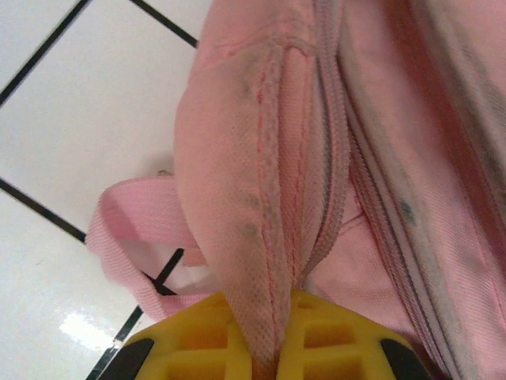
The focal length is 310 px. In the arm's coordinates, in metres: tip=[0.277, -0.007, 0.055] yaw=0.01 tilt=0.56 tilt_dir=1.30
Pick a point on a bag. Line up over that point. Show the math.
Bag: at (371, 199)
Where the gripper would land: (256, 305)
Gap right in the picture ≈ 0.063 m
Gap up in the picture ≈ 0.033 m
Picture right, in the arm's axes = (cos(yaw), sin(yaw)) = (cos(0.01), sin(0.01)) = (1.000, 0.010)
Picture up, in the arm's axes = (-sin(yaw), cos(yaw)) = (-0.010, 1.000)
Move = gap right · picture right + gap up · picture up = 0.063 · (1.000, 0.010) + 0.033 · (-0.010, 1.000) = (0.063, 0.034) m
Goal = tip + move = (0.277, -0.007) + (0.063, 0.034) = (0.340, 0.027) m
Distance to move = √(0.063² + 0.034²) = 0.072 m
Lined up before the move (within 0.02 m)? 0.072 ≥ 0.02, so no
